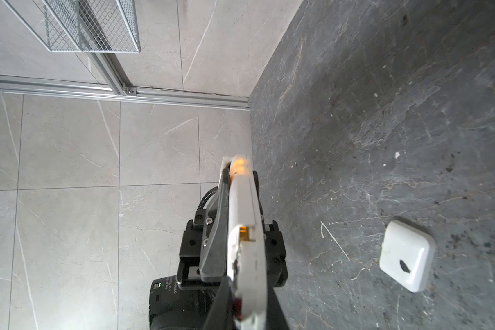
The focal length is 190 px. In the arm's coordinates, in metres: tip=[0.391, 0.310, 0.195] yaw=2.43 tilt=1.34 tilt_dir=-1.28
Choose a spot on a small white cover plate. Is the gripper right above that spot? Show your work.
Small white cover plate: pixel (408, 245)
Going straight down, the gripper lands at: (482, 253)
Offset right in the image: about -0.042 m
Offset up in the image: about -0.003 m
Image right, in the arm's axes = (cos(yaw), sin(yaw)) = (cos(2.43), sin(2.43)) = (-0.757, 0.653)
Image up, in the arm's axes = (-sin(yaw), cos(yaw)) = (-0.653, -0.757)
Move = offset right * image right + offset up * image up = -0.042 * (-0.757, 0.653) + (-0.003) * (-0.653, -0.757) = (0.034, -0.025) m
New position = tip + move = (0.391, 0.310) + (0.034, -0.025) = (0.425, 0.285) m
Length of the move = sqrt(0.034^2 + (-0.025)^2) = 0.042 m
Lined up (within 0.02 m)? 0.042 >= 0.02, so no
